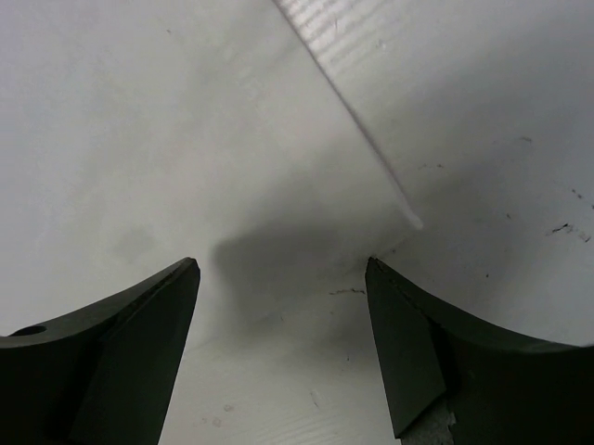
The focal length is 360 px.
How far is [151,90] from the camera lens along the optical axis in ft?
0.460

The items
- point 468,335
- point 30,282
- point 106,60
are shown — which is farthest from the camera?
point 30,282

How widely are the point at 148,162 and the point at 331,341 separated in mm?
114

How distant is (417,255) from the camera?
0.147 metres

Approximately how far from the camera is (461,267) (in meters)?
0.145

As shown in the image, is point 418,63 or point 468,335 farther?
point 418,63

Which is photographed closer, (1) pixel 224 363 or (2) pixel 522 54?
(2) pixel 522 54

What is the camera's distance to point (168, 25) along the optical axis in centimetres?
13.0

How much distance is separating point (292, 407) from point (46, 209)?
0.157 m

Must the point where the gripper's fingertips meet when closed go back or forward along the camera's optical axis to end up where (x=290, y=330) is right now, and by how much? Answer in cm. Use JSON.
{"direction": "forward", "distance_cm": 2.2}

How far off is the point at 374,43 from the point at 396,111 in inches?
0.94

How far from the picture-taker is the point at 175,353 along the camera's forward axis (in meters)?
0.125

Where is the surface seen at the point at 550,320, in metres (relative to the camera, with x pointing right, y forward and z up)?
(0.104, 0.147, -0.038)

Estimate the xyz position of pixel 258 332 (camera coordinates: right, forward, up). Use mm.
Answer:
(-19, 175, -50)

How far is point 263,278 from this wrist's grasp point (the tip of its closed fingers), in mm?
18

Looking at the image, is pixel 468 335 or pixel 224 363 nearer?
pixel 468 335

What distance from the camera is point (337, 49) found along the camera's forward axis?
0.406ft

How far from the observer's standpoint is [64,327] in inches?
3.02

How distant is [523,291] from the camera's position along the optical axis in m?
0.144

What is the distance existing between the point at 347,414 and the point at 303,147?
137 mm

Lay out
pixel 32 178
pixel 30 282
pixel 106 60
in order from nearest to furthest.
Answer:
1. pixel 106 60
2. pixel 32 178
3. pixel 30 282

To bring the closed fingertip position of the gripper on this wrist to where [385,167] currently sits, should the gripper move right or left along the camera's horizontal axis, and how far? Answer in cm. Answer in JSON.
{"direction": "right", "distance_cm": 3.9}

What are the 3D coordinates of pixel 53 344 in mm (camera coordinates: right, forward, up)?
(-43, 63, -20)

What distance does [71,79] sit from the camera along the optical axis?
144 millimetres

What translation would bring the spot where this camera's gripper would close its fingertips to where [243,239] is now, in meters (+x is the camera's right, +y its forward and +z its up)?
(-0.017, 0.008, 0.012)

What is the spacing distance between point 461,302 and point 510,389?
0.106 m

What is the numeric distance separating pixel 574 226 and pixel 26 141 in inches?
8.90
